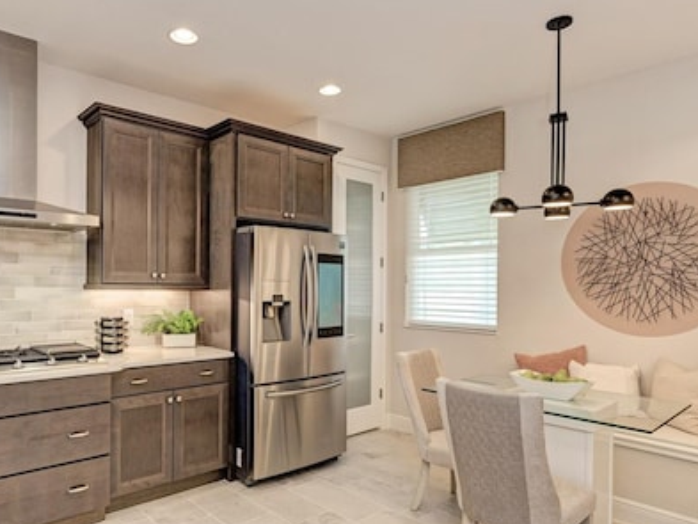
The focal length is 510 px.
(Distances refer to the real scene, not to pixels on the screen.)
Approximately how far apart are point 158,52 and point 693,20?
3134 millimetres

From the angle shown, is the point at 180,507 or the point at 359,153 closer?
the point at 180,507

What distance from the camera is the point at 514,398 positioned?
2.17m

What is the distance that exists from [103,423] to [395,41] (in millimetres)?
2916

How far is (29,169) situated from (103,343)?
1.22 meters

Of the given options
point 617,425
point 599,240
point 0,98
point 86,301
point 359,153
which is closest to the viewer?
point 617,425

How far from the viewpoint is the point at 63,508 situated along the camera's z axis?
256cm

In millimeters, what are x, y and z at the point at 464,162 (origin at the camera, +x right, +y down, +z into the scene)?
(970, -862, 4676)

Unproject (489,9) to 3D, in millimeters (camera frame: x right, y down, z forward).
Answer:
(730, -1360, 2948)

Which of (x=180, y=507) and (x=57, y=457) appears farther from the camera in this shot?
(x=180, y=507)

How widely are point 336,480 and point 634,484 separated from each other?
6.13ft

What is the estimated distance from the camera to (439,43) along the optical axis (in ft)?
10.9

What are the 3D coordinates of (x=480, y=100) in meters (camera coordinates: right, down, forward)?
(1.02, -1.29, 4.34)

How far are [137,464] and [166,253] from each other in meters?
1.45

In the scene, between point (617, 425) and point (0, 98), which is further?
point (0, 98)

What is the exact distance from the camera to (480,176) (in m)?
4.65

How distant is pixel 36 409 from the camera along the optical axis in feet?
8.18

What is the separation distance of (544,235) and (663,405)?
168 centimetres

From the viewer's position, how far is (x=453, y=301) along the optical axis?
15.7 feet

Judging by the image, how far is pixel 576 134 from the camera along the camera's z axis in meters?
4.12

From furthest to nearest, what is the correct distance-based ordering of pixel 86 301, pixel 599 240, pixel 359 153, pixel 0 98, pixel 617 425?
pixel 359 153, pixel 599 240, pixel 86 301, pixel 0 98, pixel 617 425

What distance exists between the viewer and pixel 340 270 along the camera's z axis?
413cm

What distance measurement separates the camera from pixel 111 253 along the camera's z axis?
3223mm
